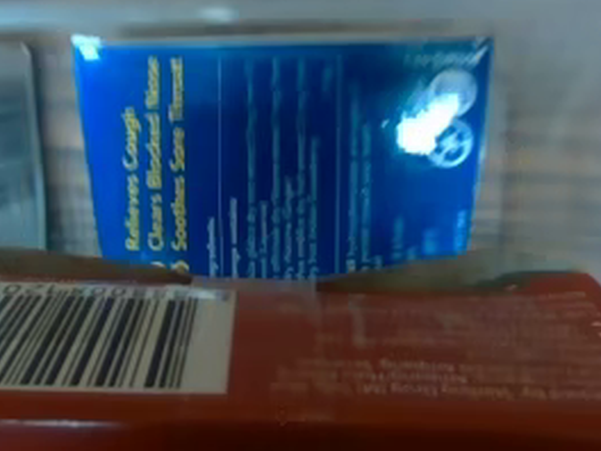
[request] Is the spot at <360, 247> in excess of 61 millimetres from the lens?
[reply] yep
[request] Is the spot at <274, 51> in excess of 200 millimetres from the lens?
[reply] nope
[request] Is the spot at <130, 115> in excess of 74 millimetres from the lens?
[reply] yep
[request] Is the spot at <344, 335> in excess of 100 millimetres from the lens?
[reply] nope
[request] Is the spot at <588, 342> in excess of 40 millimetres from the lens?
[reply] yep
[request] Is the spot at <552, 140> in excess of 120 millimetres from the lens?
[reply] yep
